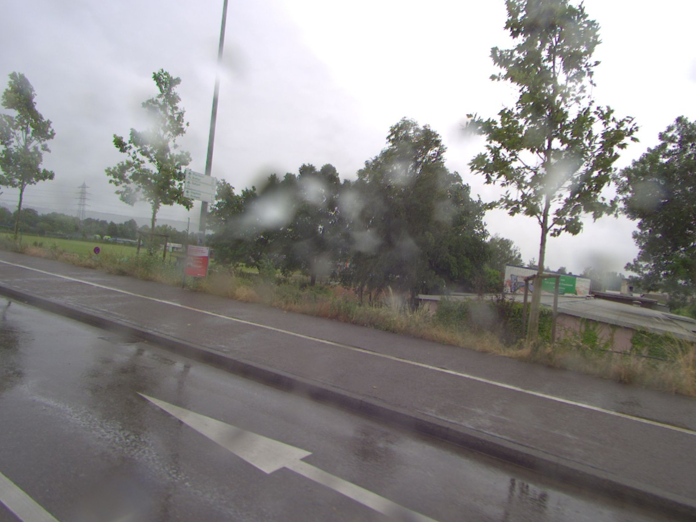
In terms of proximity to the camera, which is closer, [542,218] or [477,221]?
[542,218]

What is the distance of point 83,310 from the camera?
821 cm

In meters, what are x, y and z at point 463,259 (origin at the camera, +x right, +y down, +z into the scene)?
(13.94, -0.10, 50.74)

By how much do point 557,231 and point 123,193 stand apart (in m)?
15.2

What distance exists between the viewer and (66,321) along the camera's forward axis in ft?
25.0

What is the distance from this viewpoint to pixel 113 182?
15.6 m

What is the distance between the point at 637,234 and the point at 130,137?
31.4m

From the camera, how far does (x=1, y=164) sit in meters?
22.4

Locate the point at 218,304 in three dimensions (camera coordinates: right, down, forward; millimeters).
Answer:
(-3105, 1007, 10479)

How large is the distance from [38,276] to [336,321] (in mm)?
8643

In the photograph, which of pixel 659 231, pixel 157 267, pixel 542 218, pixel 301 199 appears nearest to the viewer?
pixel 542 218

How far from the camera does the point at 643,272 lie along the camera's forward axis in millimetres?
28543

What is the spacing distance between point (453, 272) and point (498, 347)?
136 ft

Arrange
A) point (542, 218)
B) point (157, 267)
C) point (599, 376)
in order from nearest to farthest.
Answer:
point (599, 376)
point (542, 218)
point (157, 267)

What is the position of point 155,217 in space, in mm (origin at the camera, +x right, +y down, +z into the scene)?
(-7190, -1549, 16534)

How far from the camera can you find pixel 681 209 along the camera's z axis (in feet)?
82.6

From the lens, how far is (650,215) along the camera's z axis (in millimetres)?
25857

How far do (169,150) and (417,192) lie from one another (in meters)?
26.9

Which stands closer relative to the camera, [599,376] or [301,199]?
[599,376]

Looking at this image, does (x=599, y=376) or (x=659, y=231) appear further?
(x=659, y=231)

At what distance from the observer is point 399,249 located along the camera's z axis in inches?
1525

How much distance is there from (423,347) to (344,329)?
185cm

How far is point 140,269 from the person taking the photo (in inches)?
567
